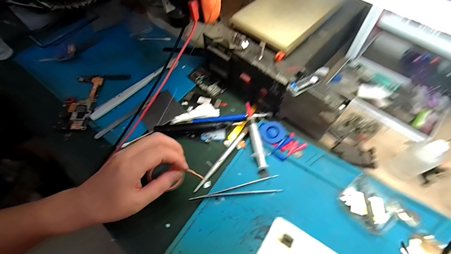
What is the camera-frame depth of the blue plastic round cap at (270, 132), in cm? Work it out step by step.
Opposite edges: (259, 131), (286, 131)
Physical size parallel to the image plane ≈ 4.3 cm
Size in pixels = 286 - 259 = 27 px
Focal length ≈ 230 px
Depth = focal length * physical size / size in pixels = 230 * 4.3 / 27 = 36.6 cm
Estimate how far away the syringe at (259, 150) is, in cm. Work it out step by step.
Opposite edges: (249, 117), (264, 177)
Physical size parallel to the image plane ≈ 9.3 cm
Size in pixels = sqrt((264 - 249)^2 + (177 - 117)^2) = 62 px
Depth = focal length * physical size / size in pixels = 230 * 9.3 / 62 = 34.5 cm
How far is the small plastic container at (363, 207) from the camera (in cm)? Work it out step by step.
Opposite edges: (348, 185), (389, 228)
Physical size parallel to the image plane ≈ 7.9 cm
Size in pixels = sqrt((389 - 348)^2 + (228 - 185)^2) = 59 px
Depth = focal length * physical size / size in pixels = 230 * 7.9 / 59 = 30.8 cm
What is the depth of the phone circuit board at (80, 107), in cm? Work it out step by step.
Opposite edges: (94, 76), (74, 130)
Physical size parallel to the image plane ≈ 10.3 cm
Size in pixels = sqrt((94 - 74)^2 + (130 - 76)^2) = 58 px
Depth = focal length * physical size / size in pixels = 230 * 10.3 / 58 = 40.8 cm
